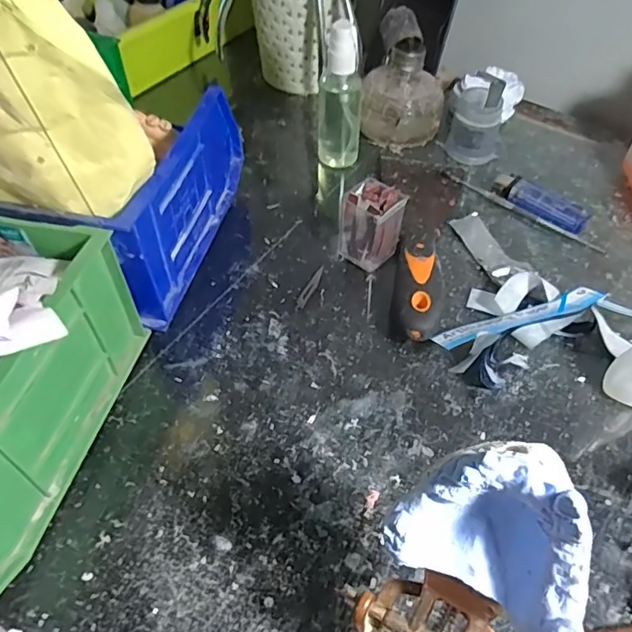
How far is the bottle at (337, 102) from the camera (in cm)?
43.2
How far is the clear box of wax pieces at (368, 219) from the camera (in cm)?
38.3
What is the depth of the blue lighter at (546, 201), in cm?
44.6
